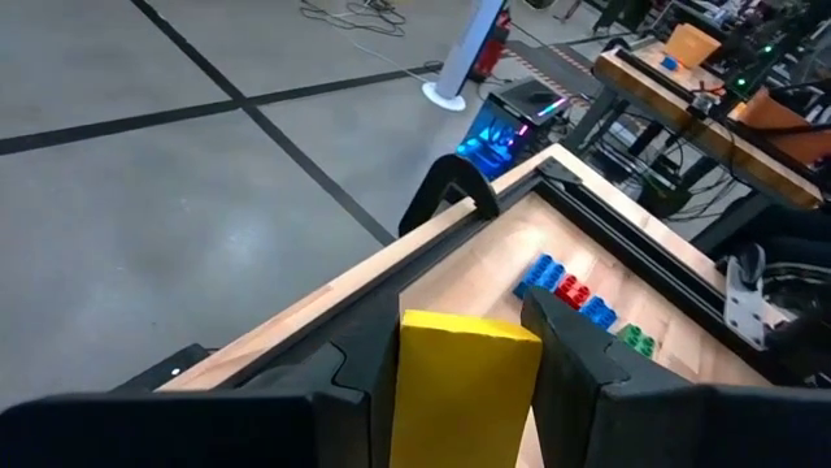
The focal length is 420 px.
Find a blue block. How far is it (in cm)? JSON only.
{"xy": [592, 306], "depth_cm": 42.6}
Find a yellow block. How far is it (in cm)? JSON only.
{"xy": [469, 356], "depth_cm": 9.0}
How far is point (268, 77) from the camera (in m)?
2.089
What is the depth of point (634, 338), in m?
0.418
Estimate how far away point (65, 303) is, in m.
1.061
